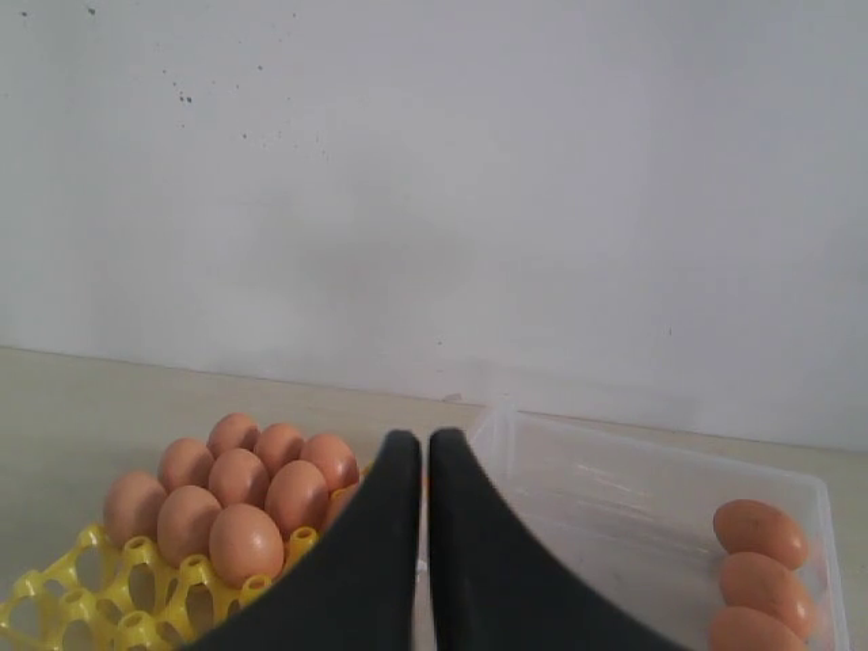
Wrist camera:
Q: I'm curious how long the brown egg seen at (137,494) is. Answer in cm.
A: 5.1 cm
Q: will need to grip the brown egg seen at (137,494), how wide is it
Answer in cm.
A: 3.6 cm
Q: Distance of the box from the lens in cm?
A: 54.8 cm
